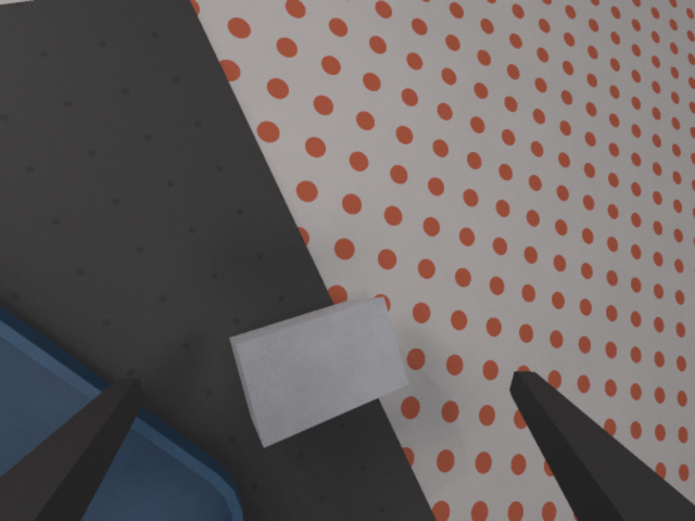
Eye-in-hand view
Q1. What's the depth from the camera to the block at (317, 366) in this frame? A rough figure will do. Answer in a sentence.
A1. I'd estimate 156 mm.

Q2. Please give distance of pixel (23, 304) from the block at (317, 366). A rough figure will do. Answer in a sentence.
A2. That's roughly 130 mm.

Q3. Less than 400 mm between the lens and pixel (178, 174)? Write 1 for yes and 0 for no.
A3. 1

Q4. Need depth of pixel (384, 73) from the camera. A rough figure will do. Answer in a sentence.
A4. It's 245 mm away.

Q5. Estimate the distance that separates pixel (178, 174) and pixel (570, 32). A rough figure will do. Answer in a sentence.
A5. I'd say 343 mm.

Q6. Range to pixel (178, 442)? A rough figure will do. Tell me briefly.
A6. Looks like 164 mm.

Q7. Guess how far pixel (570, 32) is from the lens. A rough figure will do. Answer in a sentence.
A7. It's 318 mm away.

